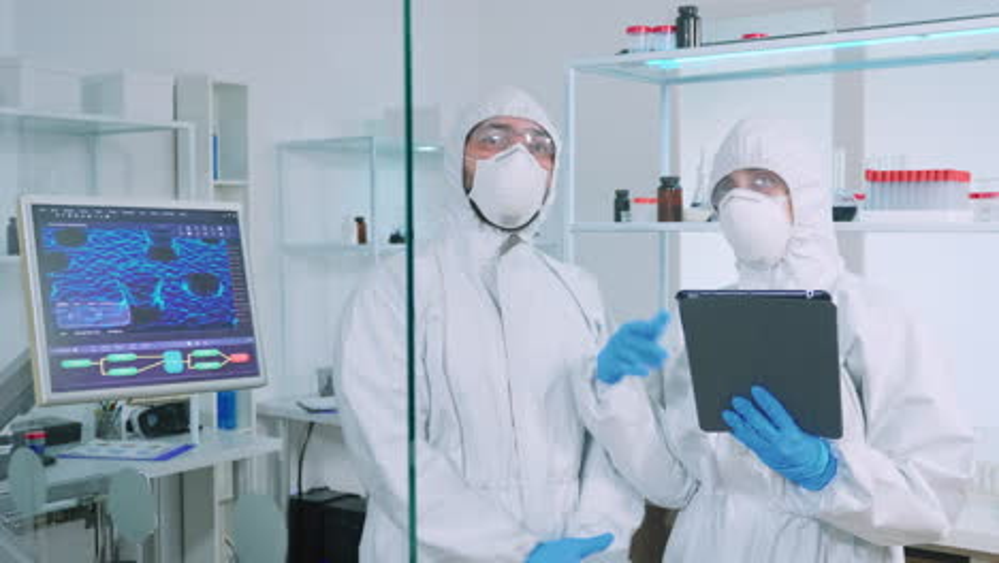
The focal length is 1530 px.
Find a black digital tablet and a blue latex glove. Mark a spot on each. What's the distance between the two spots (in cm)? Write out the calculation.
Black digital tablet: pixel (763, 355), depth ~ 238.1 cm
Blue latex glove: pixel (782, 440), depth ~ 238.3 cm
Offset in the image plane ~ 13.6 cm
Depth offset = 238.3 - 238.1 = 0.2 cm
Straight-line distance = sqrt(offset in the image plane**2 + depth offset**2) = sqrt(13.6**2 + 0.2**2) = 13.6 cm
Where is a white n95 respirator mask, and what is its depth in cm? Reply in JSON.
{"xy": [509, 188], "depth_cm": 250.5}
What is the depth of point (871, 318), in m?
2.545
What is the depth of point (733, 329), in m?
2.376
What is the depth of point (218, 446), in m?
1.582
